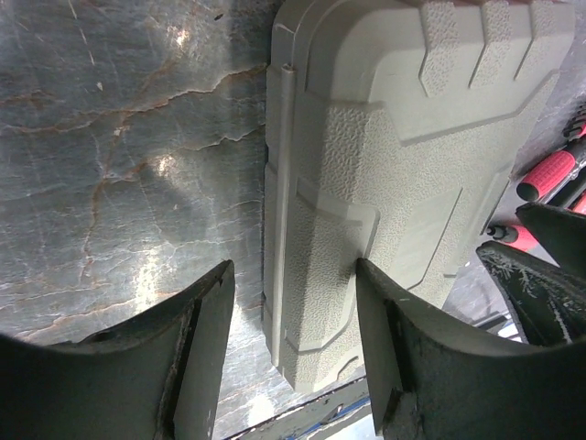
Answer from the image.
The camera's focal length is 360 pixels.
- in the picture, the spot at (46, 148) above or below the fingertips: above
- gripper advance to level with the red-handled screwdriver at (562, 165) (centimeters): 14.9
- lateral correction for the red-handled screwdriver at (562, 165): right
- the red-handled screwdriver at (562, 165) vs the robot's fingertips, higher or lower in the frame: higher
